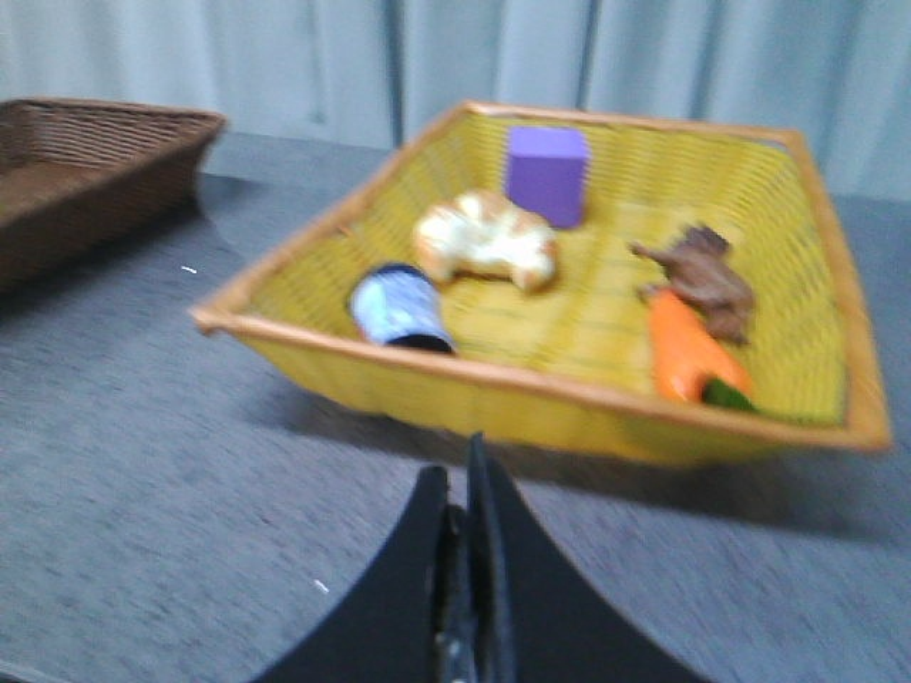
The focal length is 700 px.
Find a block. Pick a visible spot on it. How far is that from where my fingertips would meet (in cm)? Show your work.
Where the fingertips would meet: pixel (468, 517), depth ≈ 11.7 cm
Block: pixel (548, 157), depth ≈ 51.2 cm
Forward = object depth - fingertip depth = 51.2 - 11.7 = 39.5 cm
Right of the fingertips ≈ 6.8 cm
Down from the fingertips ≈ -15.4 cm
Distance = √(forward² + right² + down²) = √(39.5² + 6.8² + (-15.4)²) = 42.9 cm
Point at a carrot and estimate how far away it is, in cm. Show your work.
Location: (688, 352)
Edge pixels: (655, 383), (710, 336)
Apparent span = √((710 - 655)² + (383 - 336)²) = 72 px
True span ≈ 3.6 cm
Distance = focal length × true span / apparent span = 700 × 3.6 / 72 = 35.0 cm
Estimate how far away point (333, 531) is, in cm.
29.3
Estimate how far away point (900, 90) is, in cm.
61.4
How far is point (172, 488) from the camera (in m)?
0.312
